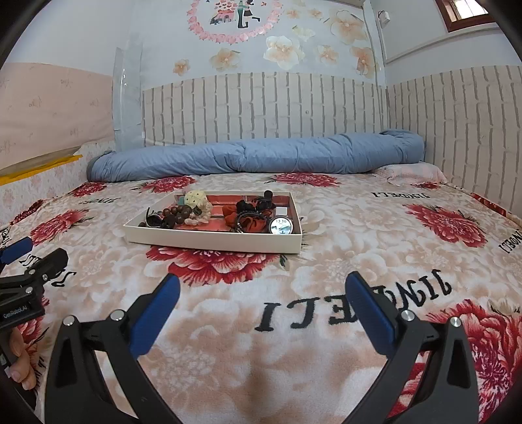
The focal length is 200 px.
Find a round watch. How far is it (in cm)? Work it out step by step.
Pixel: (281, 224)
Opposite edges: (269, 225), (292, 225)
Span in the image = 292 - 269 = 23 px
Actual span: about 4.1 cm
Depth = focal length * actual span / span in the image = 200 * 4.1 / 23 = 35.7 cm
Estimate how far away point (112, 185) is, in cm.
89.9
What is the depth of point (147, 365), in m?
0.118
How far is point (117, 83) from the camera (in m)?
1.001
